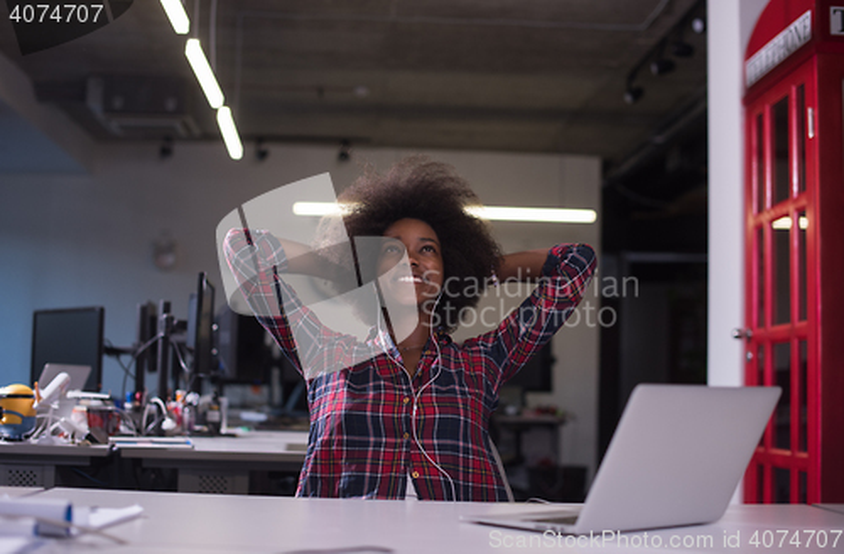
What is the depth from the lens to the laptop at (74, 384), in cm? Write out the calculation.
Edges: (37, 382), (86, 382)
Real span parallel to the image plane ≈ 20.2 cm
Span in the image = 86 - 37 = 49 px
Focal length ≈ 760 px
Depth = focal length · real span / span in the image = 760 · 20.2 / 49 = 313.3 cm
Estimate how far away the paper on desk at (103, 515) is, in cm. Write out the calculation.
Edges: (72, 517), (140, 514)
Real span parallel to the image plane ≈ 9.0 cm
Span in the image = √((140 - 72)² + (517 - 514)²) = 68 px
Depth = focal length · real span / span in the image = 760 · 9.0 / 68 = 100.6 cm
